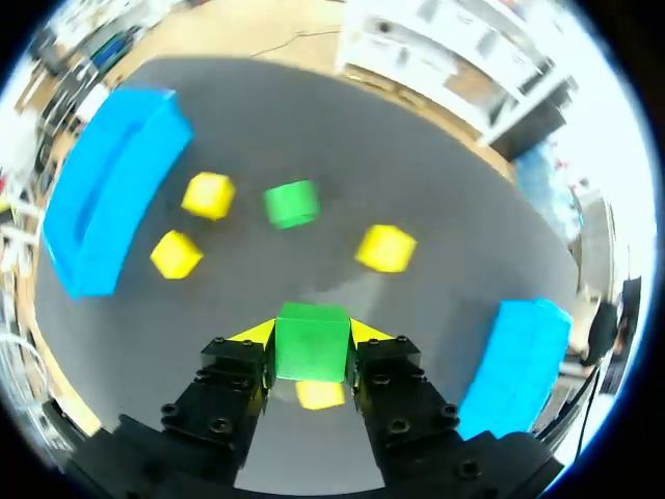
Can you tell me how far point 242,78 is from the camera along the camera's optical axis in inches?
9.06

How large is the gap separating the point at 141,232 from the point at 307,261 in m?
0.194

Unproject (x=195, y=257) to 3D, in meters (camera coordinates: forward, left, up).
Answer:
(0.182, 0.115, -0.013)

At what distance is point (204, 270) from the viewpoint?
19.0cm

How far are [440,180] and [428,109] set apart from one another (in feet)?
4.243

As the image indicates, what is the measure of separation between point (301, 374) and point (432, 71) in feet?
4.636

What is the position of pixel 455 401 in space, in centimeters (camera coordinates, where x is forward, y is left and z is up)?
(17.6, -16.6, -19.4)

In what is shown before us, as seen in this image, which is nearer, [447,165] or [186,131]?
[186,131]

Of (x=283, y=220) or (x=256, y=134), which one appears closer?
(x=283, y=220)

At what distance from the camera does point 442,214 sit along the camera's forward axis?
210 mm

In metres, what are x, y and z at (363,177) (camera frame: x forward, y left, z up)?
(0.212, -0.044, 0.066)

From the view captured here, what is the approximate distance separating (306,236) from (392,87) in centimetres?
137.6

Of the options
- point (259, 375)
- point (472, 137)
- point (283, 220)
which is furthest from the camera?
point (472, 137)

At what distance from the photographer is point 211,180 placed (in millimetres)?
175

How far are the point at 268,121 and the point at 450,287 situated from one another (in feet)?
0.886

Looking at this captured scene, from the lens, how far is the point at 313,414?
172 mm

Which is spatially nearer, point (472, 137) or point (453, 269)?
point (453, 269)

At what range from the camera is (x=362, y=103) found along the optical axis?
228 mm

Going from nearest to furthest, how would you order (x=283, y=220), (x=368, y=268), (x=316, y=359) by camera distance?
(x=316, y=359), (x=283, y=220), (x=368, y=268)

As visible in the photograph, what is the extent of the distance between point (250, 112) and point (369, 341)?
10.21 inches

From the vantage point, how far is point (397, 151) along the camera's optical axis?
8.63 inches

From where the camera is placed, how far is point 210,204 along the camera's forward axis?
174 millimetres

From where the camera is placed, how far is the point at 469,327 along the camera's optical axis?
7.57 inches
